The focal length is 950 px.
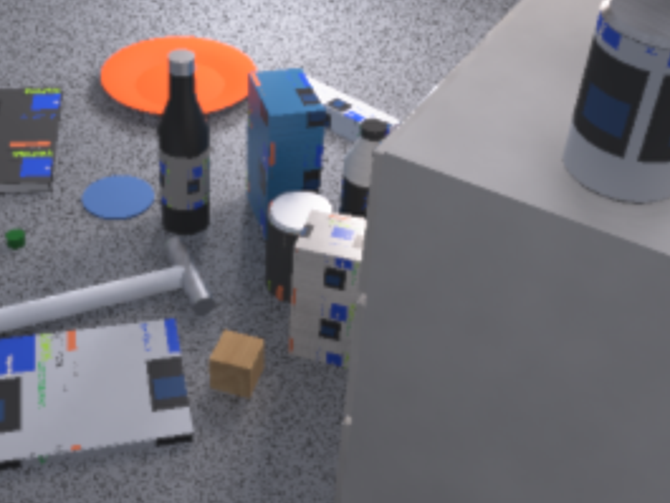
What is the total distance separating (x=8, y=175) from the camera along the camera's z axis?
3.939 ft

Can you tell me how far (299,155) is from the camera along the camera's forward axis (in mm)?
1095

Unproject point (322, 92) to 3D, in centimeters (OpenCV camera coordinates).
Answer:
(-1.9, -23.2, 137.1)

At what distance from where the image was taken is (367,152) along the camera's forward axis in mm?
1082

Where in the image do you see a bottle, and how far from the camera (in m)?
[183, 152], 1.081 m

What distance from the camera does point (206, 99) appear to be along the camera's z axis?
4.570 ft

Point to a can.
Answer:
(645,94)

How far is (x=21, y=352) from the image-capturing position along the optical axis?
3.224 ft

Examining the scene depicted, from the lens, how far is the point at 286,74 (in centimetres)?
112.0

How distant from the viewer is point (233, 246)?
45.34 inches

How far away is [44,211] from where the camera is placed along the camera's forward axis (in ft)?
3.862

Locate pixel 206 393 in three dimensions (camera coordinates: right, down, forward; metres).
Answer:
(-0.131, 0.141, 0.976)
